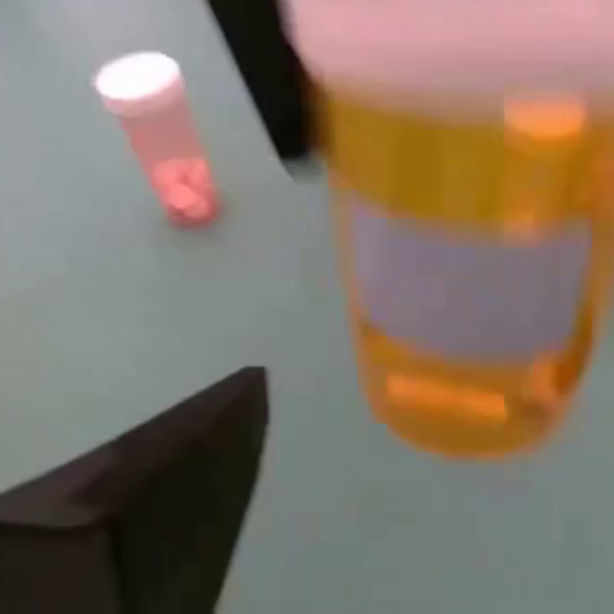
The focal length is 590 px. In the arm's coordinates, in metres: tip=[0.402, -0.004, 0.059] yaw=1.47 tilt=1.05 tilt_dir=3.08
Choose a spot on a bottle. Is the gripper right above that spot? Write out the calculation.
Bottle: at (503, 65)
Where the gripper would land: (446, 387)
Offset right in the picture ≈ 0.005 m
Offset up in the picture ≈ 0.002 m
Picture right, in the arm's axes = (cos(yaw), sin(yaw)) = (cos(1.47), sin(1.47)) = (0.101, 0.995)
Picture up, in the arm's axes = (-sin(yaw), cos(yaw)) = (-0.995, 0.101)
Move = offset right · picture right + offset up · picture up = 0.005 · (0.101, 0.995) + 0.002 · (-0.995, 0.101) = (-0.001, 0.005) m
Goal = tip + move = (0.402, -0.004) + (-0.001, 0.005) = (0.401, 0.001) m
Distance to move = √((-0.001)² + 0.005²) = 0.005 m
Lined up (within 0.02 m)? 0.005 < 0.02, so yes
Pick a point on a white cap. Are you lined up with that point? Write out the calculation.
White cap: at (140, 79)
Where the gripper would land: (446, 387)
Offset right in the picture ≈ -0.093 m
Offset up in the picture ≈ 0.118 m
Picture right, in the arm's axes = (cos(yaw), sin(yaw)) = (cos(1.47), sin(1.47)) = (0.101, 0.995)
Picture up, in the arm's axes = (-sin(yaw), cos(yaw)) = (-0.995, 0.101)
Move = offset right · picture right + offset up · picture up = -0.093 · (0.101, 0.995) + 0.118 · (-0.995, 0.101) = (-0.127, -0.081) m
Goal = tip + move = (0.402, -0.004) + (-0.127, -0.081) = (0.275, -0.085) m
Distance to move = √((-0.127)² + (-0.081)²) = 0.151 m
Lined up (within 0.02 m)? 0.151 ≥ 0.02, so no
